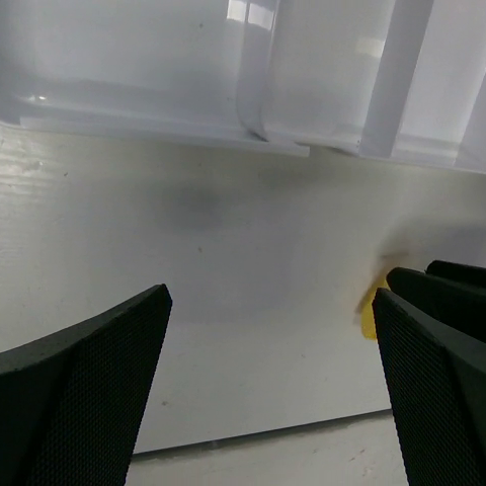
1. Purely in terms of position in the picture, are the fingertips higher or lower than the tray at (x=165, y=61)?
Lower
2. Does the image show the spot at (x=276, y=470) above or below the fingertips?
Below
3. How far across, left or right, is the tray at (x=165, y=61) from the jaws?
Left 5.0 centimeters
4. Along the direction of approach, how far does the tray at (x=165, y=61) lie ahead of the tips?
9.8 centimeters
